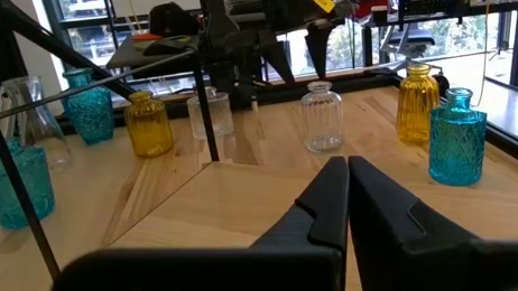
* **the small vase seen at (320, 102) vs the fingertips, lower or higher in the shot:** Higher.
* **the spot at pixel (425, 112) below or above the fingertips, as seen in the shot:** Above.
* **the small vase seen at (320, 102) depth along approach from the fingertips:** 41.0 centimetres.
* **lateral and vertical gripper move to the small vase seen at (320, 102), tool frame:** Left: 0.2 centimetres, down: 12.3 centimetres.
